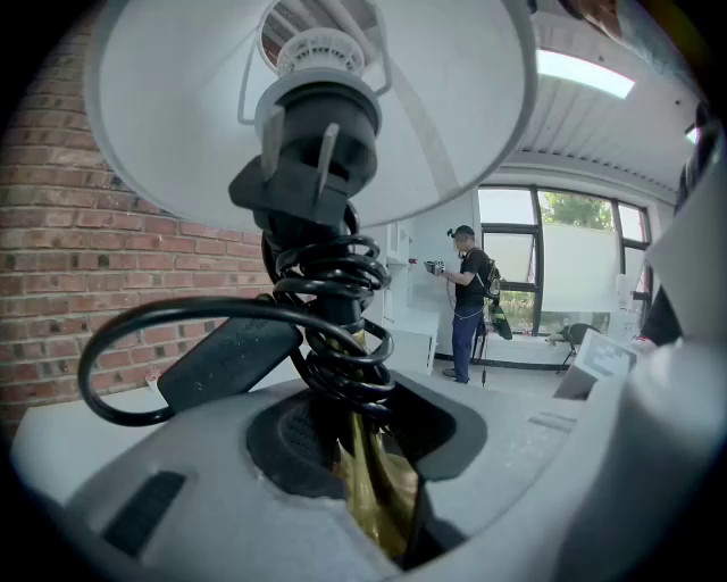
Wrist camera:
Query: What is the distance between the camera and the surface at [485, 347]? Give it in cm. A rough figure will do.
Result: 214
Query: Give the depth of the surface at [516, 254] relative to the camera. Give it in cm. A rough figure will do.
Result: 201
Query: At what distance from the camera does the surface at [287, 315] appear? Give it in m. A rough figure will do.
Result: 0.07
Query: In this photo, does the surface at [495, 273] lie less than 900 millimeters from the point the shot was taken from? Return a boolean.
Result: false
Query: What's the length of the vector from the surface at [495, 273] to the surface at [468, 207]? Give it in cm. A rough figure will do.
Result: 100
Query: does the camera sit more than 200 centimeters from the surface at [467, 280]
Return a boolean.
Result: false
